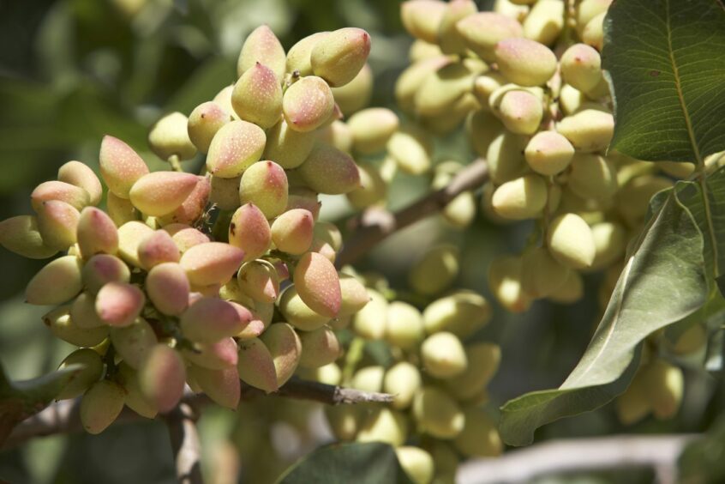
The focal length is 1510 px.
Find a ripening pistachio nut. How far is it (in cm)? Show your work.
Pixel: (120, 166)
Edges: (110, 136), (128, 196)
Size in the image = √((128 - 110)² + (196 - 136)²) = 63 px
Real size ≈ 1.8 cm
Distance from the camera = focal length · real size / size in the image = 1510 · 1.8 / 63 = 43.1 cm
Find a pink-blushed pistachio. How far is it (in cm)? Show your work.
Pixel: (161, 191)
Edges: (131, 202), (196, 181)
Size in the image = √((196 - 131)² + (202 - 181)²) = 68 px
Real size ≈ 2.0 cm
Distance from the camera = focal length · real size / size in the image = 1510 · 2.0 / 68 = 44.4 cm
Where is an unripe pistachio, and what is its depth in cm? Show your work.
Pixel: (162, 378)
Edges: (162, 413), (163, 344)
Size in the image = √((163 - 162)² + (413 - 344)²) = 69 px
Real size ≈ 1.8 cm
Distance from the camera = focal length · real size / size in the image = 1510 · 1.8 / 69 = 39.4 cm
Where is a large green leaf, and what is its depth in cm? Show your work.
Pixel: (624, 322)
Edges: (526, 443), (698, 229)
Size in the image = √((698 - 526)² + (443 - 229)²) = 275 px
Real size ≈ 8.2 cm
Distance from the camera = focal length · real size / size in the image = 1510 · 8.2 / 275 = 45.0 cm
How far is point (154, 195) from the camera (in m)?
0.43
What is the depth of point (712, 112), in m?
0.48
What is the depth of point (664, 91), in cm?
48.3
